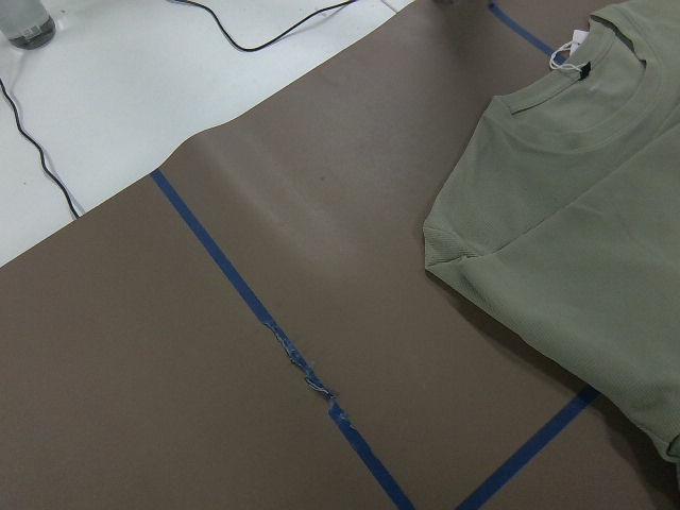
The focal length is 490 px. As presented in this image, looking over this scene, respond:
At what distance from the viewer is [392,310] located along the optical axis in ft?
1.342

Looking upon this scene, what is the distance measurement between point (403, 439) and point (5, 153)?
0.619 m

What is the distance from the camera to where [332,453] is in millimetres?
366

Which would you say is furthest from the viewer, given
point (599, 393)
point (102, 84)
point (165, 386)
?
point (102, 84)

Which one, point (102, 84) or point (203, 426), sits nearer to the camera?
point (203, 426)

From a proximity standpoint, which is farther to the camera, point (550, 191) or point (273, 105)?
point (273, 105)

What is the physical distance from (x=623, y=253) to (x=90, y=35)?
2.472 ft

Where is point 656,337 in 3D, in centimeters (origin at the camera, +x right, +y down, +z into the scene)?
(24.4, 6.2, 38.1)

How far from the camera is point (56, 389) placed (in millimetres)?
401

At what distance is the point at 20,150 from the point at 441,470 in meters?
0.639

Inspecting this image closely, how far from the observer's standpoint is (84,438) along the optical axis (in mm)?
383

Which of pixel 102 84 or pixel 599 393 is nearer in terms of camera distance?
pixel 599 393

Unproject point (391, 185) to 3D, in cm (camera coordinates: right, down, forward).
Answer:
(4.7, -6.8, 46.0)

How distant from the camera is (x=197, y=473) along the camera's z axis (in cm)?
36.7

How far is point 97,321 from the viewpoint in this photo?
1.389ft

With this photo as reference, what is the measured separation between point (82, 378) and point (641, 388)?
1.420 feet

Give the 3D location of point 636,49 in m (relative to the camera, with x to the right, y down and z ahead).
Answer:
(0.305, -0.214, 0.505)

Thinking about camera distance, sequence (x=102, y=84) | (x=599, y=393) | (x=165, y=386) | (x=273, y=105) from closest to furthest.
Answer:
(x=599, y=393) → (x=165, y=386) → (x=273, y=105) → (x=102, y=84)

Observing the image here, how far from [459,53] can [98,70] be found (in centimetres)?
50.0

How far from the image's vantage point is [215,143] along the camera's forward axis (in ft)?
1.620

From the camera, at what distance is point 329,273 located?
427 millimetres

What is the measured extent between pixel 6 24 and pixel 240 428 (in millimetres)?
673

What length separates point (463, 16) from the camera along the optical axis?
0.544 metres
